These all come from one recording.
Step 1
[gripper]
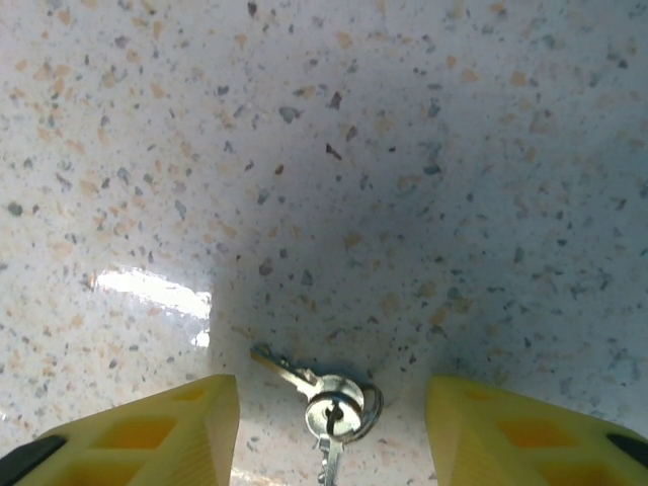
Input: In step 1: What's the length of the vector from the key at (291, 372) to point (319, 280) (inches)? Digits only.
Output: 1
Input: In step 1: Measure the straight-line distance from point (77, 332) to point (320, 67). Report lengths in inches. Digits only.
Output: 3
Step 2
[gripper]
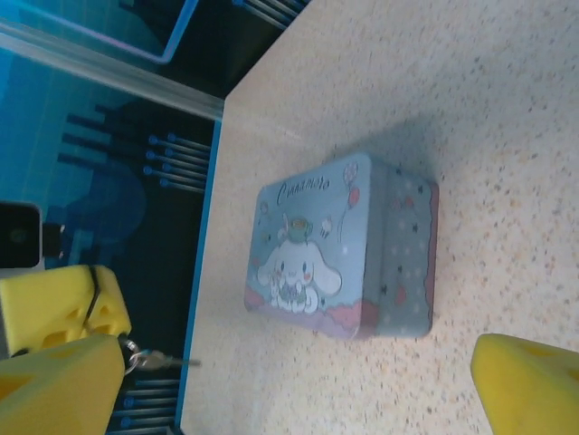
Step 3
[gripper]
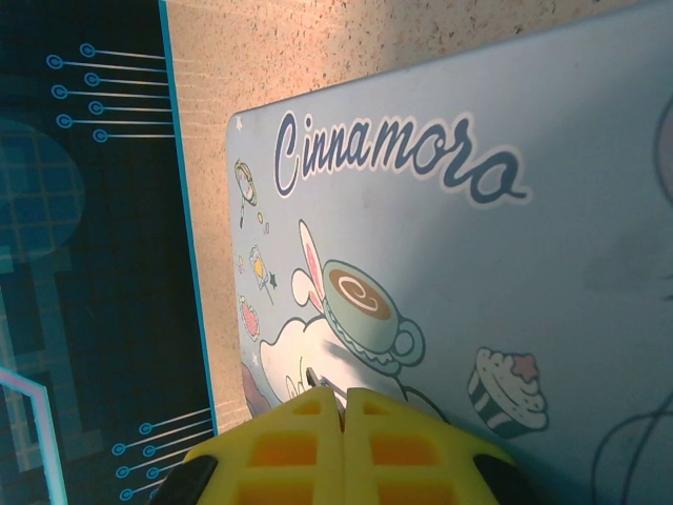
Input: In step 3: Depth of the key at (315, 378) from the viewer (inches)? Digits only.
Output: 5
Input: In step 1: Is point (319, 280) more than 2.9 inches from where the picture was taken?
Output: yes
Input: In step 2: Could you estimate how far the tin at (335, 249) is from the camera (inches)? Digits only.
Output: 10
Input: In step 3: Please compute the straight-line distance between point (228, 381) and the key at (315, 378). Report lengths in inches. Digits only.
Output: 16
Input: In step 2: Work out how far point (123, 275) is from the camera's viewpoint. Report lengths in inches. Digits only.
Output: 29
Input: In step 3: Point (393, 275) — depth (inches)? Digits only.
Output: 3
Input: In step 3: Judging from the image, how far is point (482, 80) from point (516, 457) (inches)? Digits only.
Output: 2
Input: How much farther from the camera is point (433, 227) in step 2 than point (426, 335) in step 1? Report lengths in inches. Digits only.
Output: 7
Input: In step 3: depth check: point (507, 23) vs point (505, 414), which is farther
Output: point (507, 23)
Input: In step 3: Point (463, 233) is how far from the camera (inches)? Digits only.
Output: 3
